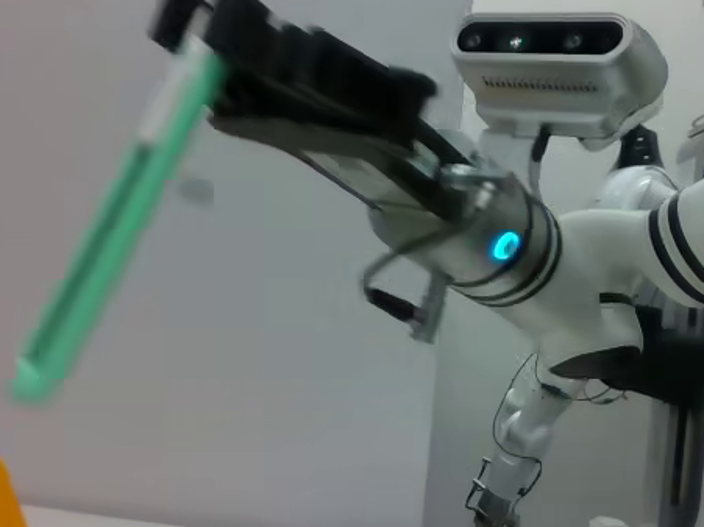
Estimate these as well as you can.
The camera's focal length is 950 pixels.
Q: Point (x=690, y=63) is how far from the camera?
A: 2369 millimeters
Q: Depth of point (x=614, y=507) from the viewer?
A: 2351 millimeters
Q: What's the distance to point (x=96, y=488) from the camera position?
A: 768 millimeters
